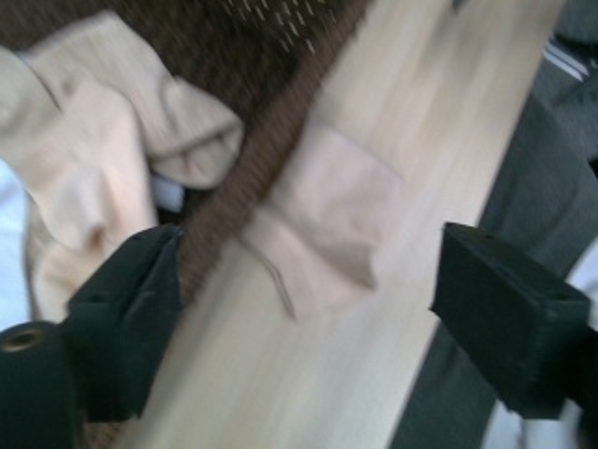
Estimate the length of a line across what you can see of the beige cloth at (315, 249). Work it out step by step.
Actual span ≈ 11.3 cm
Edges: (284, 302), (372, 156)
Span in pixels = √((372 - 284)² + (302 - 156)²) = 170 px
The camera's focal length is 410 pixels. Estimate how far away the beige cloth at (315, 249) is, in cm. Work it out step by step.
Distance = focal length · actual span / span in pixels = 410 · 11.3 / 170 = 27.3 cm
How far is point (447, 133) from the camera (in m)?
0.310
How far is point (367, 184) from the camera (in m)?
0.264
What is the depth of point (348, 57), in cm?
29.8
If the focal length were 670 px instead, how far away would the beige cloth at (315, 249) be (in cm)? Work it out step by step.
Distance = focal length · actual span / span in pixels = 670 · 11.3 / 170 = 44.5 cm
